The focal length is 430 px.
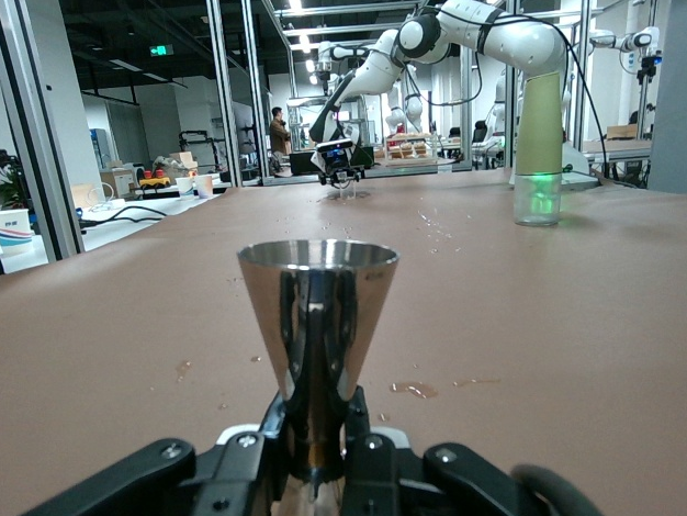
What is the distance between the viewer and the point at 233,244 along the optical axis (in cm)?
74.3

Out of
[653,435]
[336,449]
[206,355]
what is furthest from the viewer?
[206,355]

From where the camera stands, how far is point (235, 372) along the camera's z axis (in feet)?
1.00

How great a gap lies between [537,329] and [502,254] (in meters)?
0.23

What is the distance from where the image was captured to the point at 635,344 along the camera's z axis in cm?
30.0

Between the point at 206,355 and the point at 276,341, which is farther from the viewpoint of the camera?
the point at 206,355

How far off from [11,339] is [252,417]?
0.30 meters

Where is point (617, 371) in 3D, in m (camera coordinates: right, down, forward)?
(0.176, 0.073, 0.268)

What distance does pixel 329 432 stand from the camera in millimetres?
122

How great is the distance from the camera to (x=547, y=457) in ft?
0.66

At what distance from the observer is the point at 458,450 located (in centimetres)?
11.1

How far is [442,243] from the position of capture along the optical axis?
2.089ft

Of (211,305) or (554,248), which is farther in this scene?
(554,248)

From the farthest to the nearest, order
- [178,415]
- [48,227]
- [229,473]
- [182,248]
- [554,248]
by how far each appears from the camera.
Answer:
[182,248], [48,227], [554,248], [178,415], [229,473]

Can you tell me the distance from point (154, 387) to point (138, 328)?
12.4 cm

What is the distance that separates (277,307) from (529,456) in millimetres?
168

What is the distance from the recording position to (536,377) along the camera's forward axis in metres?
0.27

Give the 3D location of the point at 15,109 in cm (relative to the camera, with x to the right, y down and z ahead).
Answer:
(-45.7, -20.7, 59.5)

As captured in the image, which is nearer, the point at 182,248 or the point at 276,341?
the point at 276,341

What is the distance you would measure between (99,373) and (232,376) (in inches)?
4.21

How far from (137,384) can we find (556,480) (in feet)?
0.88

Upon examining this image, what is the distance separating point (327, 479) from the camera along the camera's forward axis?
0.403ft

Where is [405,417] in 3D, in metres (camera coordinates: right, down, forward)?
(0.035, 0.091, 0.241)
